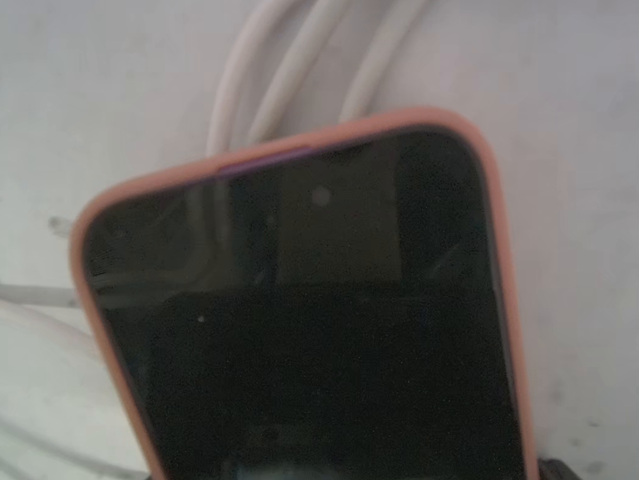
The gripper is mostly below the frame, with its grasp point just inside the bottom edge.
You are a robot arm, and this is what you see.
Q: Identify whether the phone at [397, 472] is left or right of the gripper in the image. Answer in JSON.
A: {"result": "right"}
